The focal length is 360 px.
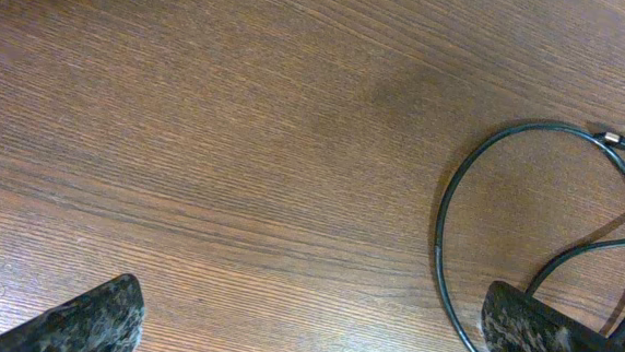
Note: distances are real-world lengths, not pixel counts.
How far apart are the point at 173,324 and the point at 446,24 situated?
0.28 metres

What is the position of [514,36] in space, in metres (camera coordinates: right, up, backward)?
(0.158, 0.109, -0.270)

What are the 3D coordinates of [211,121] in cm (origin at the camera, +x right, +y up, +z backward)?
(-6.5, 3.5, -23.0)

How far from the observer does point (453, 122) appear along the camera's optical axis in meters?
0.26

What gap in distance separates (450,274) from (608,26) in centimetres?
24.6

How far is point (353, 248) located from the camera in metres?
0.25

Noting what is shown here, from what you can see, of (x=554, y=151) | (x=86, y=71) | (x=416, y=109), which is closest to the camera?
(x=86, y=71)

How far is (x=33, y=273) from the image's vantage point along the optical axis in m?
0.21

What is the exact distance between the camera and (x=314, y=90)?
9.52 inches

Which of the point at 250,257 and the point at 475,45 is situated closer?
the point at 250,257

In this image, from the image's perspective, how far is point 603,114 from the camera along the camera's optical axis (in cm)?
28.7

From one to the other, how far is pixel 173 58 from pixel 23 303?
0.17m

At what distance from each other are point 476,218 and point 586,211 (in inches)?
4.03

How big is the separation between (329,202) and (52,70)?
18.8 centimetres

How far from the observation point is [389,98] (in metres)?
0.25

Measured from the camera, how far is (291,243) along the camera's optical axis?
0.24 m

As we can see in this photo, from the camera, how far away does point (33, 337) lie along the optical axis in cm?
6.2

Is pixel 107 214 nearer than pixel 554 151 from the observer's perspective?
Yes

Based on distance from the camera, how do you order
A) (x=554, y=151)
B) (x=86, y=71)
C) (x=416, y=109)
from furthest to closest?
1. (x=554, y=151)
2. (x=416, y=109)
3. (x=86, y=71)

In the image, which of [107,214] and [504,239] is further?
[504,239]

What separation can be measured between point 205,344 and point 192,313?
0.074ft

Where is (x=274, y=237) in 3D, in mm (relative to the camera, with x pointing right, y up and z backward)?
(-25, -41, -237)

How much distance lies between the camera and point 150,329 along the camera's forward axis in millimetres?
224
